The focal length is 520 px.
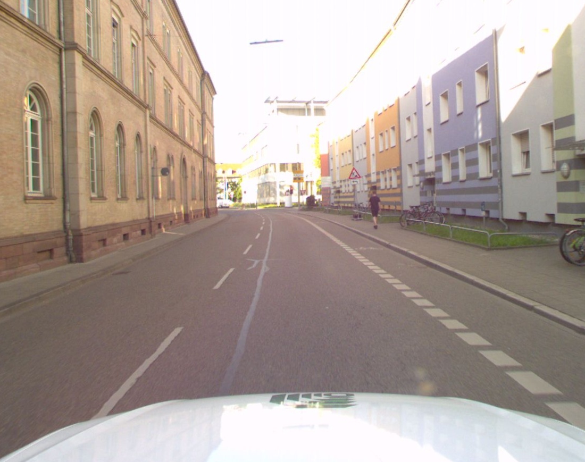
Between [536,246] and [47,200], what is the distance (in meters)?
12.6

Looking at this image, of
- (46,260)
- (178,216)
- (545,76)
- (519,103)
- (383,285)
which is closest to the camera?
(383,285)

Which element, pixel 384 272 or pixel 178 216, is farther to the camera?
pixel 178 216

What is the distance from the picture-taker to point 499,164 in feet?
56.5

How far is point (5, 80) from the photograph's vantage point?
446 inches

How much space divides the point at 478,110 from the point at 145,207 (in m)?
14.4

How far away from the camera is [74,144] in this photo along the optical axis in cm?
1424

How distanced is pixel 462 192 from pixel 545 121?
7.39m

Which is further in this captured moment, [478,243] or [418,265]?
[478,243]

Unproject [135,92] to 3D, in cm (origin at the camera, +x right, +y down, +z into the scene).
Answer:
(-681, -600, 2231)

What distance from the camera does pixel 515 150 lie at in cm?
1646

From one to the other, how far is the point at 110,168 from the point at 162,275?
22.9ft

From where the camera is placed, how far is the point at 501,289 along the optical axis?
839 cm

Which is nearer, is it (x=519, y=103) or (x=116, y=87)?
(x=519, y=103)

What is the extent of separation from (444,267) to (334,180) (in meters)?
47.5

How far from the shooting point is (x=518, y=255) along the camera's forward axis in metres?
11.9

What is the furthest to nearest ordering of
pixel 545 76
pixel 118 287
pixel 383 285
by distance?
pixel 545 76 > pixel 118 287 > pixel 383 285

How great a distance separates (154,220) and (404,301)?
17.8m

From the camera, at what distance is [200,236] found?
24.3 meters

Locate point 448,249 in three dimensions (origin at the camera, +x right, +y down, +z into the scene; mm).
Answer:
(4239, 470, 13950)

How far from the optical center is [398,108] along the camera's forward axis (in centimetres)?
3268

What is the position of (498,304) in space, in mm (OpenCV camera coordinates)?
(3054, 1063, 7651)

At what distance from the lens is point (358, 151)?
47488mm
